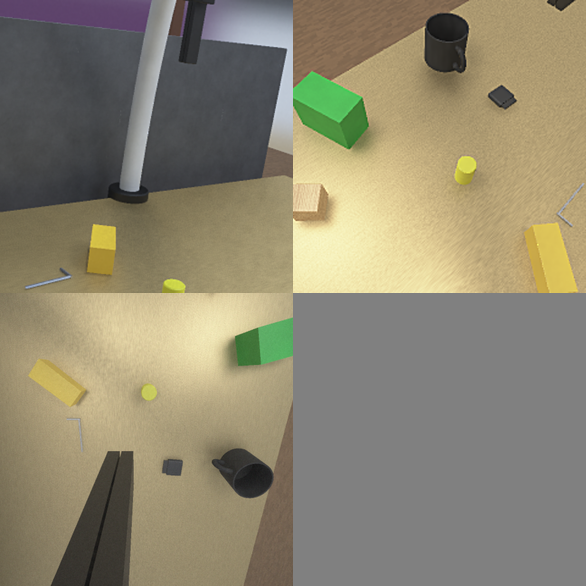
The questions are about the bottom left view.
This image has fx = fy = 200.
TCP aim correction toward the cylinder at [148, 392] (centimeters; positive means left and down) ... -2.8, -2.0
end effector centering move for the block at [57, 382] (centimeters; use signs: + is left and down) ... +14.7, -3.8
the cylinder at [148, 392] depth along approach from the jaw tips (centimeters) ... 29.8
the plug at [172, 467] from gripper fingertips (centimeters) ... 38.3
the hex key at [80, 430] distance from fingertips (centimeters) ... 37.1
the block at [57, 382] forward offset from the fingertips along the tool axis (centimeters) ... 30.3
